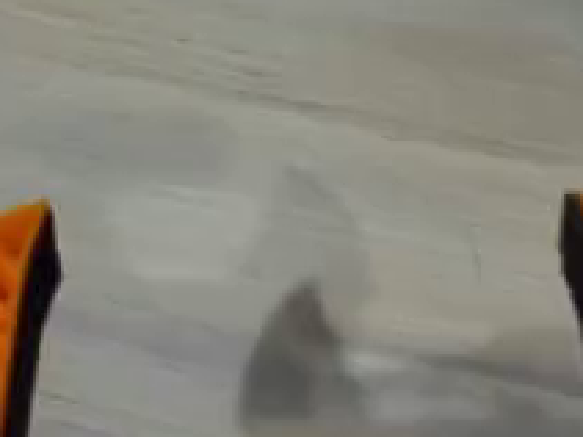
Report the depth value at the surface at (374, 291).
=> approximately 0.42 m
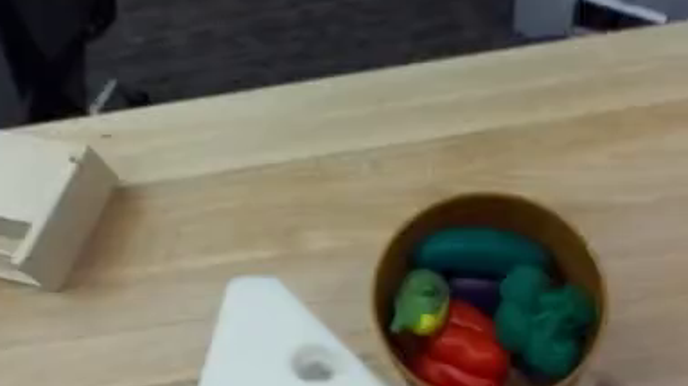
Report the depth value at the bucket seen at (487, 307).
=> approximately 0.43 m
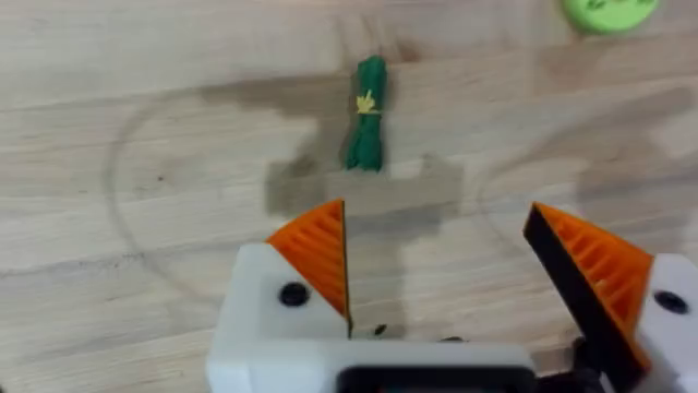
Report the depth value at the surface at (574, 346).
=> approximately 0.45 m
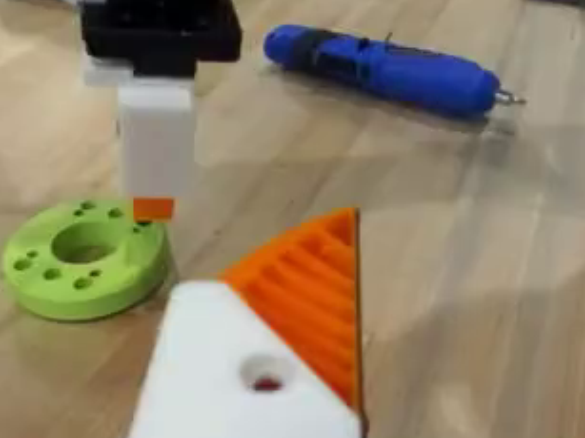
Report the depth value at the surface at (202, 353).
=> approximately 0.13 m
